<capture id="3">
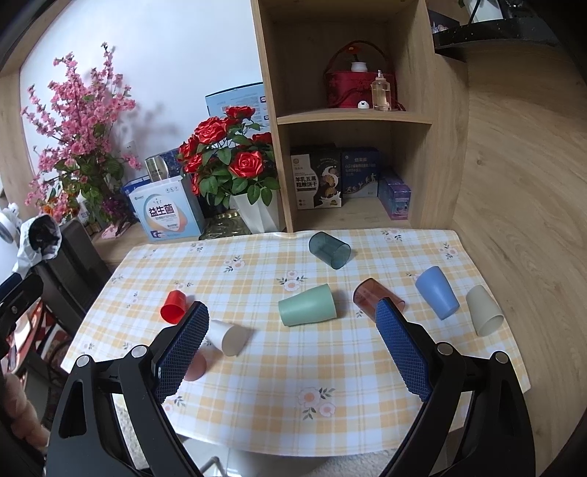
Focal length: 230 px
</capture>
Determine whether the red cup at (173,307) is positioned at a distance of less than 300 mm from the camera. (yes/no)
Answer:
No
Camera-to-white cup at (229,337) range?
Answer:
385 mm
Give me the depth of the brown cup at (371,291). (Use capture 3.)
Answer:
419 mm
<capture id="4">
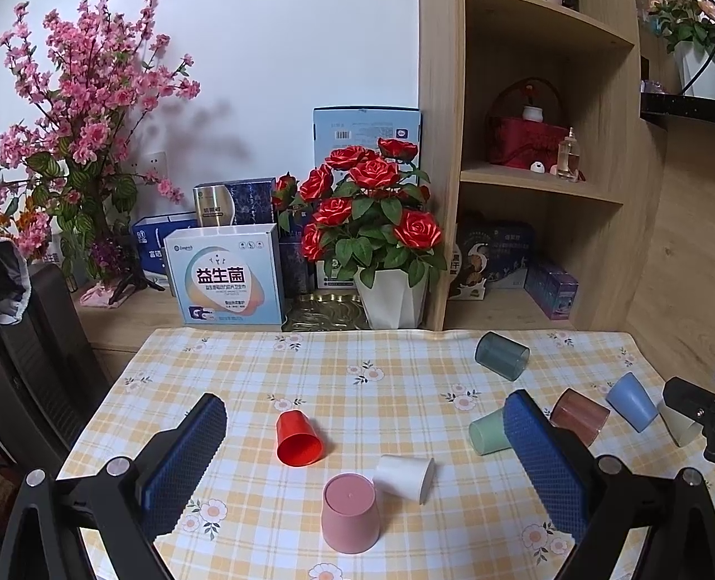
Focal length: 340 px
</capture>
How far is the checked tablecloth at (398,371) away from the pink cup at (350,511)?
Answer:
364 mm
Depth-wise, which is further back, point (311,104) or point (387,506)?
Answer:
Point (311,104)
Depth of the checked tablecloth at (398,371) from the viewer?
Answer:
635 mm
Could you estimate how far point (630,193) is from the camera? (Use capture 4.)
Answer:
563 mm
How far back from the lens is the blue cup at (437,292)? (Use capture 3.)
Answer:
394 mm
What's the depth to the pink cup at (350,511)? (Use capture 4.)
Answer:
287 mm
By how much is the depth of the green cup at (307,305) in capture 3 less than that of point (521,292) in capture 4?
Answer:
549 mm
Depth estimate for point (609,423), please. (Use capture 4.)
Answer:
470 mm
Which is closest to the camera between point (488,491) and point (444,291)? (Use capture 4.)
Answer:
Point (488,491)
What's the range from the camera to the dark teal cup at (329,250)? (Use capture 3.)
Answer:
540 mm
